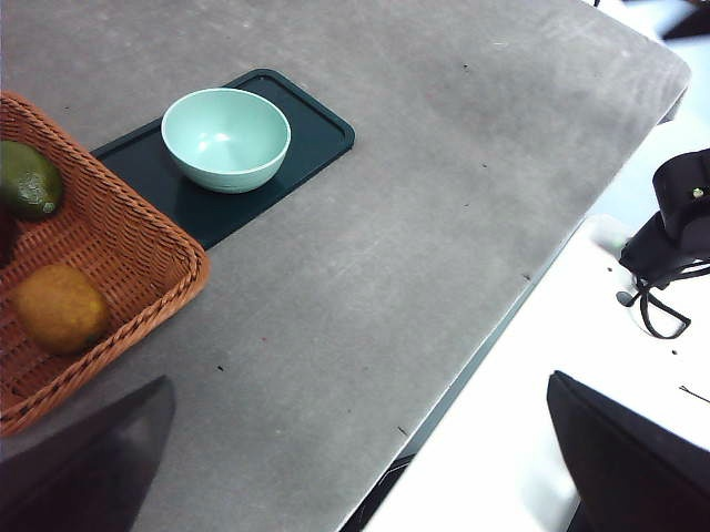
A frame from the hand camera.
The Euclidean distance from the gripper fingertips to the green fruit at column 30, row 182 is 41.3 centimeters.
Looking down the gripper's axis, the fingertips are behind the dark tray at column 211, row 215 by 37.8 centimeters.
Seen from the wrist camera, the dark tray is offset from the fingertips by 15.1 centimeters to the left.
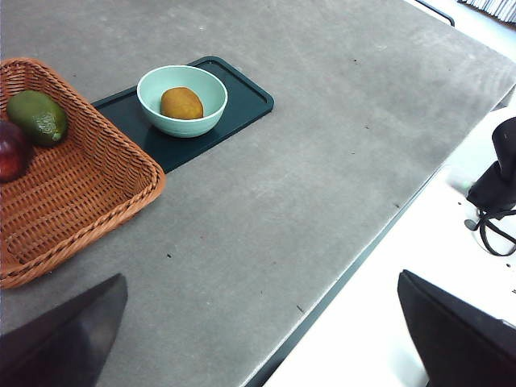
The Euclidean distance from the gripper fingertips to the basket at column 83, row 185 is 38.6 centimeters.
